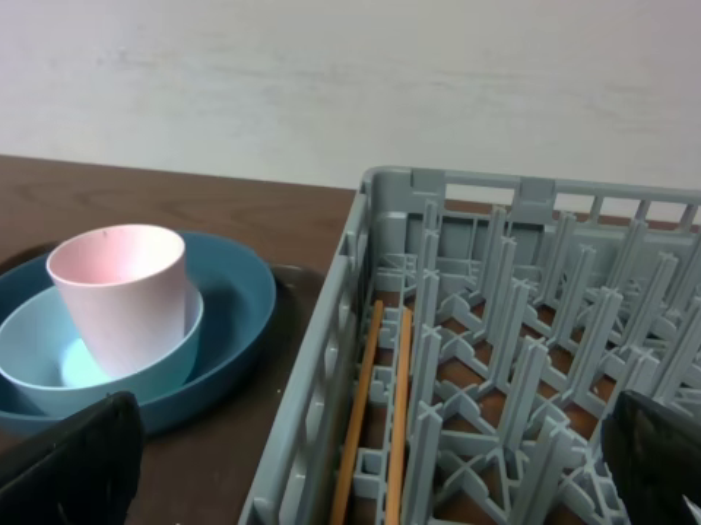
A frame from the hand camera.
(1) After a quarter turn to the right, which edge would the light-blue bowl @ (41, 358) be closer to, the top or bottom?
Solution: Top.
(2) If the gripper moved a little to the right in this view, would it get closer to the pink cup @ (116, 269)?
Solution: No.
(3) For the shortest reach from an image edge to the light-blue bowl @ (41, 358), should the arm enter from the right or left edge?
Solution: Left.
